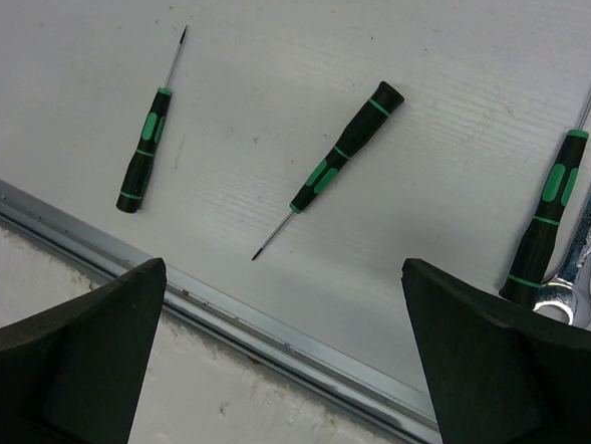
Slicing the image top to bottom at a point between the silver wrench at column 574, row 286 and the metal rail at column 262, row 316, would the silver wrench at column 574, row 286 be in the left or right half? right
From the viewpoint of someone facing the lens, which side is the metal rail at column 262, row 316 on when compared to the silver wrench at column 574, row 286, left or right? right
